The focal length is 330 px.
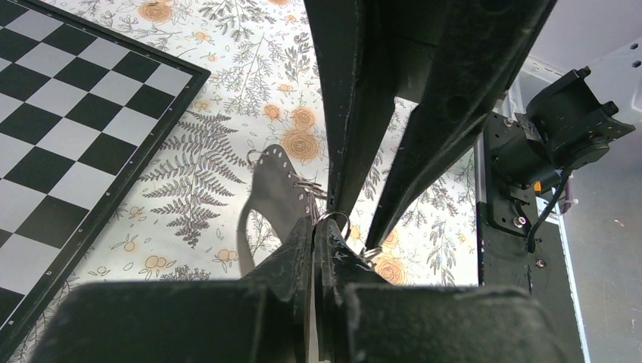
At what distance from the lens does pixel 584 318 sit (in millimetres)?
372

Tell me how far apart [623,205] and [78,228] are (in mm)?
695

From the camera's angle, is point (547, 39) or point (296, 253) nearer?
point (296, 253)

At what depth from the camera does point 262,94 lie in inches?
15.87

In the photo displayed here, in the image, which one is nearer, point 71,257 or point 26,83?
point 71,257

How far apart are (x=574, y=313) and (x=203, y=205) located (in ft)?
1.41

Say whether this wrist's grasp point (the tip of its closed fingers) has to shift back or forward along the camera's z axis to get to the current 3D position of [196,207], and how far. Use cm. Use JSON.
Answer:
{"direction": "forward", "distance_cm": 16.4}

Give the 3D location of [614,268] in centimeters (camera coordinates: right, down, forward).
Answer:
(38.4, 11.0, 42.3)

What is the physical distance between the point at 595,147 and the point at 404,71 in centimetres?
31.7

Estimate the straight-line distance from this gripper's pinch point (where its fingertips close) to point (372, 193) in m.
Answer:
0.24

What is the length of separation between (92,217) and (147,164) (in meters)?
0.06

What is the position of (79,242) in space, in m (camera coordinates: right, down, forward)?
(-0.192, 0.045, 0.254)

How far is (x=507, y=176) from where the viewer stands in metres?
0.43

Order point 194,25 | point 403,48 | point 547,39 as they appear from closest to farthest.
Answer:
point 403,48
point 194,25
point 547,39

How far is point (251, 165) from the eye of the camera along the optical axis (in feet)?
1.15

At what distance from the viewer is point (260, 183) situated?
1.109 feet

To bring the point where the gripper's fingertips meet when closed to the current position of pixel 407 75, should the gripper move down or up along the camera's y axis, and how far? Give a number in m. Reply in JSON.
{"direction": "up", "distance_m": 0.062}

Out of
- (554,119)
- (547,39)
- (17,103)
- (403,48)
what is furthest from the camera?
(547,39)

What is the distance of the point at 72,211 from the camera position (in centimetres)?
26.3

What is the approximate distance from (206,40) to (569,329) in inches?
21.83

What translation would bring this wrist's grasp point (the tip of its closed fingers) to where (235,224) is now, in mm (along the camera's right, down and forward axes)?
(-83, 20, 166)

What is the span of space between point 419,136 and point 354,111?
2.5 centimetres

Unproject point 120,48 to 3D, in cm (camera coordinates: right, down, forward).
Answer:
(-22.1, -15.0, 35.2)

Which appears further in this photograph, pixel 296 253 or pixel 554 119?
pixel 554 119

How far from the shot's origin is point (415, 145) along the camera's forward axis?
114mm

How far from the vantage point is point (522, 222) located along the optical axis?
0.40 meters

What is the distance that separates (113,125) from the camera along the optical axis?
12.09 inches
